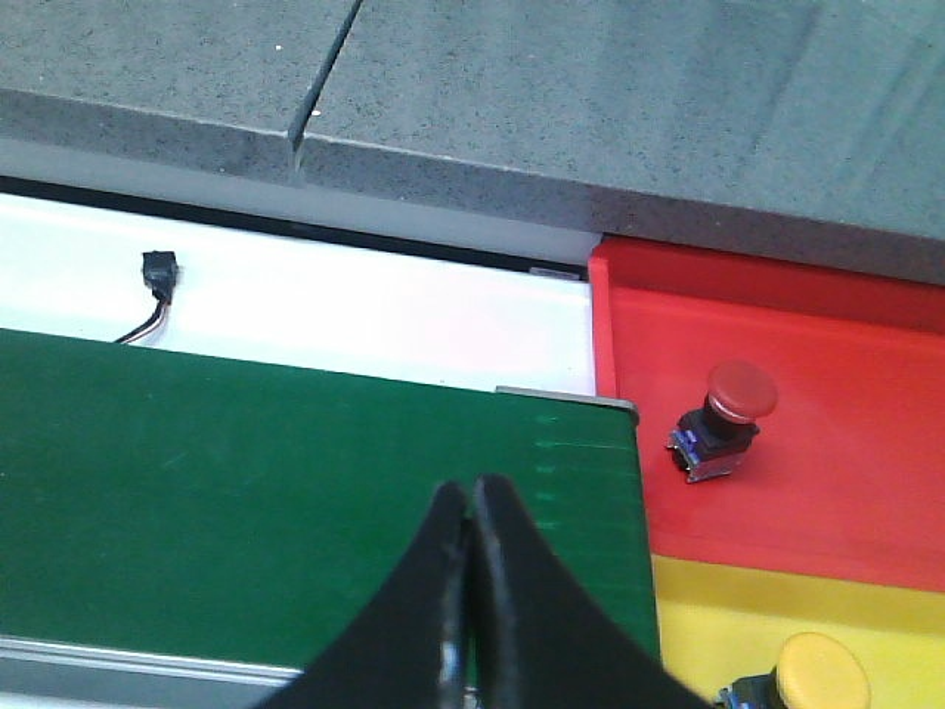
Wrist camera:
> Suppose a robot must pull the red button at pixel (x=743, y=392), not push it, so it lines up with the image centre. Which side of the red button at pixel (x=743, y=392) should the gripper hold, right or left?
Left
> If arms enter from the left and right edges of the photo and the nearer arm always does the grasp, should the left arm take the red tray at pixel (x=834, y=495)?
No
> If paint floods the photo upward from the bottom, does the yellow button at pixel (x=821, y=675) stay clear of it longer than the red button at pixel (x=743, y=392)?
No
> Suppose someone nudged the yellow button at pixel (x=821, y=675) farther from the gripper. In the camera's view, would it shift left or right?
Right
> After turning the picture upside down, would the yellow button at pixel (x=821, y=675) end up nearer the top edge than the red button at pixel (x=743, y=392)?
Yes
